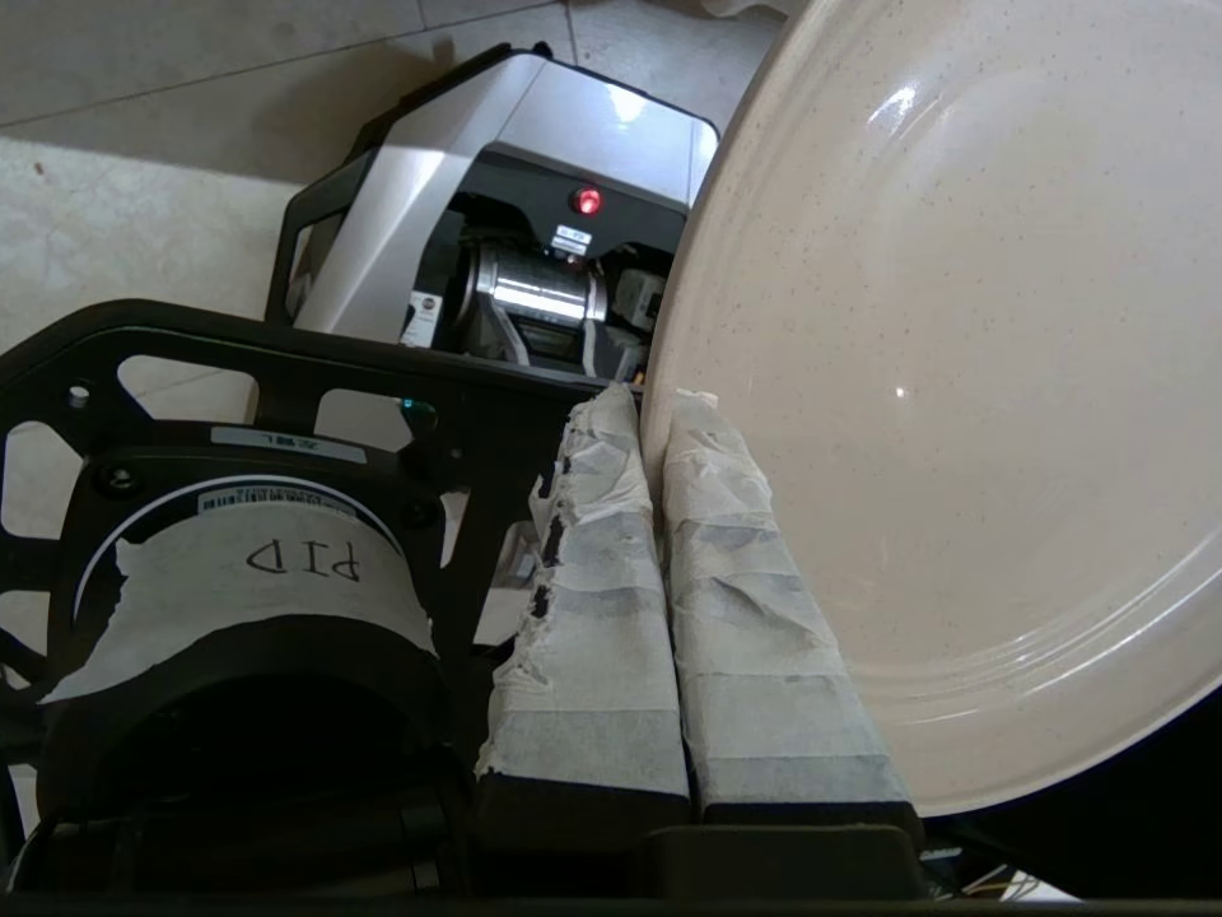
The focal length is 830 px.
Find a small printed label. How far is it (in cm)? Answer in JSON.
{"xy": [224, 498], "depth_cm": 20.0}
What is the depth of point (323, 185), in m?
0.825
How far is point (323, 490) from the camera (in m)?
0.211
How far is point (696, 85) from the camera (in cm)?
115.2
